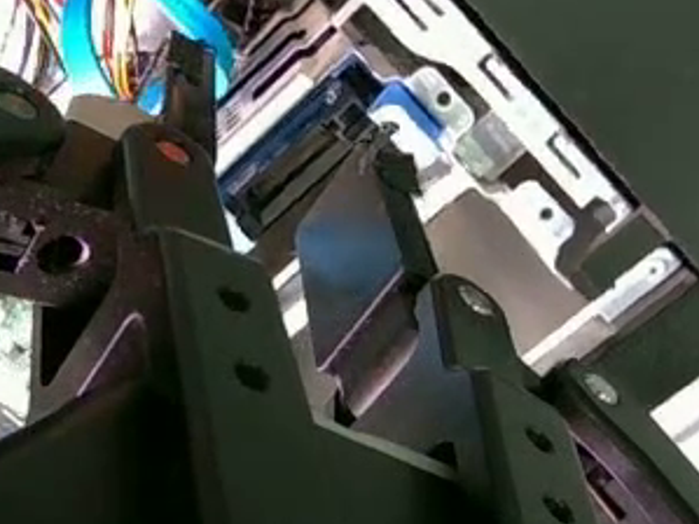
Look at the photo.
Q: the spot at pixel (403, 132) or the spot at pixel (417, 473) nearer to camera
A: The spot at pixel (417, 473)
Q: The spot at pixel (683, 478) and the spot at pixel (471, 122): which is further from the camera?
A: The spot at pixel (471, 122)
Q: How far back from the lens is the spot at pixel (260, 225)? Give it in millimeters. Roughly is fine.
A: About 212 mm
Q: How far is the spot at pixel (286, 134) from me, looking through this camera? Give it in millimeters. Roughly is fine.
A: About 209 mm
